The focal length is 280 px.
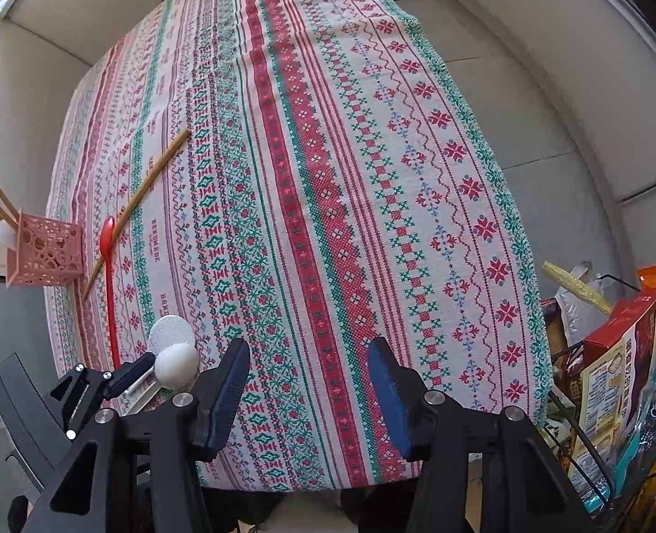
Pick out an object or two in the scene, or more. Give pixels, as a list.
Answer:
- pink lattice holder (46, 250)

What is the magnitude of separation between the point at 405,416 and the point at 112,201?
0.341m

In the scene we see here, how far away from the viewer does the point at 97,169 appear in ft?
0.852

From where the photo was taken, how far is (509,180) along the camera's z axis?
0.452 m

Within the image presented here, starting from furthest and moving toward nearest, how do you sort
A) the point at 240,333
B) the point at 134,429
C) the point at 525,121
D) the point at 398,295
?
the point at 525,121 > the point at 240,333 > the point at 398,295 > the point at 134,429

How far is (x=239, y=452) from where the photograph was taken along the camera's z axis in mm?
193

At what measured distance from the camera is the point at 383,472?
167 mm

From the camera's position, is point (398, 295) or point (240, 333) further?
point (240, 333)

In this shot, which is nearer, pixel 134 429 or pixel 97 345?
pixel 134 429

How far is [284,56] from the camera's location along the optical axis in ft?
0.682

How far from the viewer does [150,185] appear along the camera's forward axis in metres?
0.232

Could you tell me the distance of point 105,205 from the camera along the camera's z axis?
24.9 cm

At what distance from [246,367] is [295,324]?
0.277ft

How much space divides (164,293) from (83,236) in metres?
0.185

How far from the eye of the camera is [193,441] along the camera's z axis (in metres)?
0.061

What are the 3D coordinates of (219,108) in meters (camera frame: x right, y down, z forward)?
(-0.099, -0.150, 0.220)

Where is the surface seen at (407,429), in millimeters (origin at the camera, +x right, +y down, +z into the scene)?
(23, 46, 69)

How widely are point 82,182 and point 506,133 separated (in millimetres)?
762
